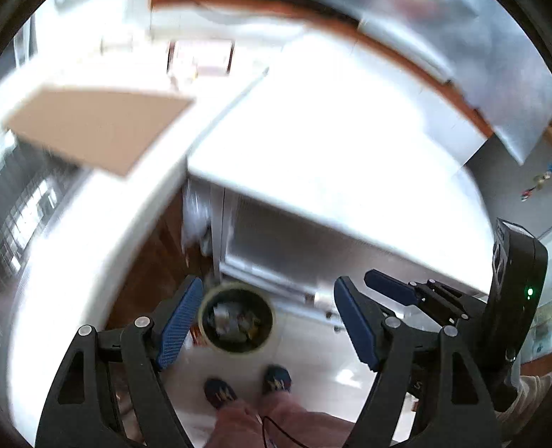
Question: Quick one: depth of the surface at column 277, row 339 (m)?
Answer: The surface at column 277, row 339 has a depth from the camera of 0.861 m.

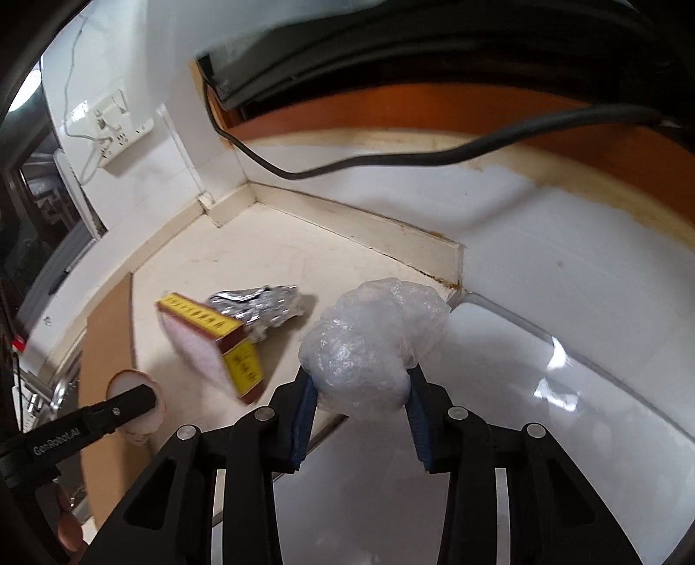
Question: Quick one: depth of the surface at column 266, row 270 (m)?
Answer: The surface at column 266, row 270 has a depth from the camera of 0.253 m.

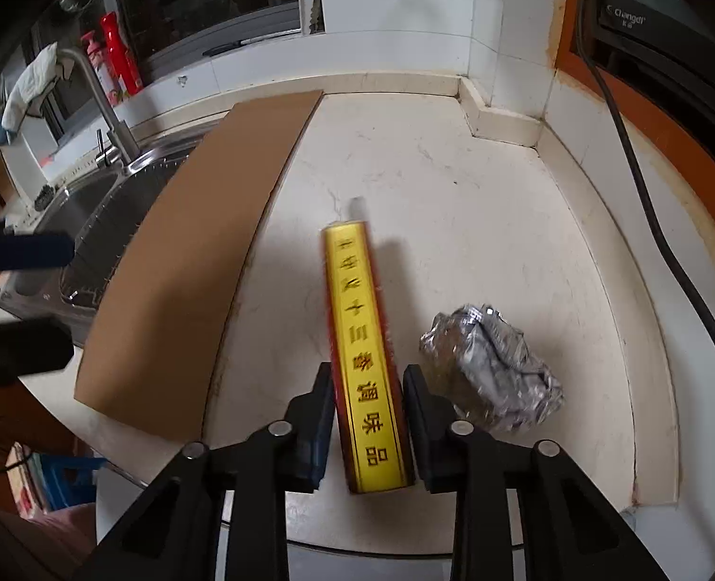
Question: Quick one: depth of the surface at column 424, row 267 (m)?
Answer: The surface at column 424, row 267 has a depth from the camera of 0.203 m.

